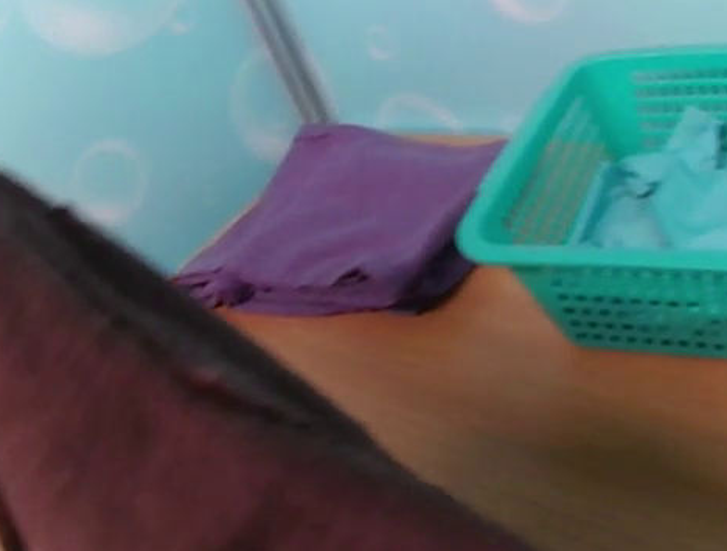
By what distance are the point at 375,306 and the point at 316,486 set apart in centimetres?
38.9

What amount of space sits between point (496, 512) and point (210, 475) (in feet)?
0.868

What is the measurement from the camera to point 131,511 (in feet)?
0.322

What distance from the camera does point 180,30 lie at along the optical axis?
2.531 ft

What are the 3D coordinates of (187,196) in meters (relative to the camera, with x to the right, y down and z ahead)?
(-0.231, -0.104, 0.822)

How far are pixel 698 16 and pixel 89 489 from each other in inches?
21.52

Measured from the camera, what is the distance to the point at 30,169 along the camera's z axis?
677 mm

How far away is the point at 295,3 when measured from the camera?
805mm

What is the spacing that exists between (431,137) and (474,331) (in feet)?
1.273

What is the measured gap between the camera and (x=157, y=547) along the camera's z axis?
0.318 feet

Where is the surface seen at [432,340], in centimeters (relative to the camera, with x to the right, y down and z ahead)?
(4.9, 4.6, 46.0)

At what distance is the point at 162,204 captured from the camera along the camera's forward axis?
798mm

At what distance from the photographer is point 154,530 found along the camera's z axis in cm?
9.7

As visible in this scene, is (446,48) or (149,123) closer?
(446,48)

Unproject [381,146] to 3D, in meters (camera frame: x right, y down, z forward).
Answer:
(0.016, -0.129, 0.650)

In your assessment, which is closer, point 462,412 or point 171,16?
point 462,412

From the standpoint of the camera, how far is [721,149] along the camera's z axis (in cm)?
41.4

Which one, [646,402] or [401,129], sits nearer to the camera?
[646,402]

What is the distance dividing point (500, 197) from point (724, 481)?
0.204 metres

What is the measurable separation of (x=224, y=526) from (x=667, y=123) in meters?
0.478

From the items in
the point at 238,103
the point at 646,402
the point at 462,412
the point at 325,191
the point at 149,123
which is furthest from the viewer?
the point at 238,103

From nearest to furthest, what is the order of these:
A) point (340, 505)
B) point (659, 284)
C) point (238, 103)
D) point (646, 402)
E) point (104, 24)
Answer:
point (340, 505) → point (659, 284) → point (646, 402) → point (104, 24) → point (238, 103)

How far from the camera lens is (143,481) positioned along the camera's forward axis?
0.099 metres
